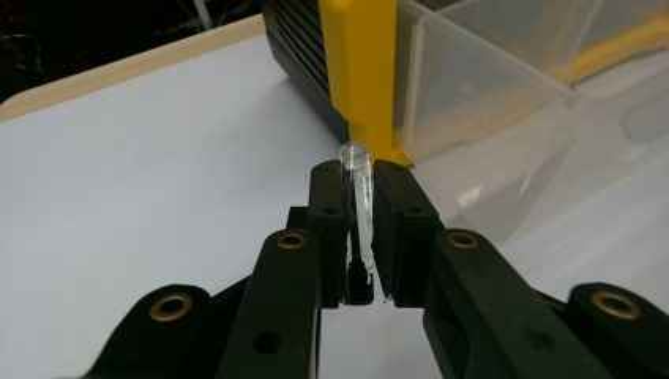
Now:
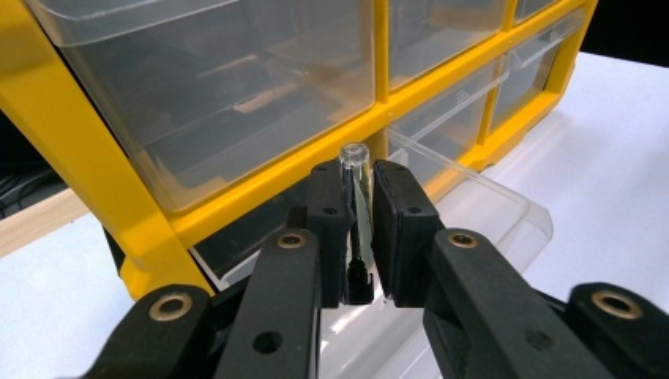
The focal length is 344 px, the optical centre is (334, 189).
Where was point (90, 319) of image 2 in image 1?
[220, 129]
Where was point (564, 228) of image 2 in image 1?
out of view
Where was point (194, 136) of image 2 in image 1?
out of view
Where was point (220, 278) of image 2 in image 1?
[420, 19]
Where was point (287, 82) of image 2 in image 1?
out of view
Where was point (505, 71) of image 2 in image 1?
out of view
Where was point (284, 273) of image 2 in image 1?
on the gripper
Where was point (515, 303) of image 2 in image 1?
on the gripper
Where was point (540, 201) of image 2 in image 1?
out of view
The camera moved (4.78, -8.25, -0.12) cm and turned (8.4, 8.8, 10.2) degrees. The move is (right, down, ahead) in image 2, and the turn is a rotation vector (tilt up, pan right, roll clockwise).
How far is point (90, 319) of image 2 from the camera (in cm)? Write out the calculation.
Match in image 1: (220, 129)
Lens distortion: small
With the camera's turn undone = (220, 129) rotated by (-8.4, -8.8, -10.2) degrees = (155, 205)
Shift in y = 205 - 319 = -114 px
Pixels from centre = 205 - 189 = 16 px
Depth = (focal length * move down - pixels from centre * move ahead) / shift = (344 * (-8.25) - 16 * (-0.12)) / (-114) = (-2838 - (-1.92)) / (-114) = -2836.08 / (-114) = 24.9 cm
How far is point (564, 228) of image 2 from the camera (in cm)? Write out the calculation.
Match in image 1: out of view, so can't triangulate
Estimated depth: about 25.6 cm
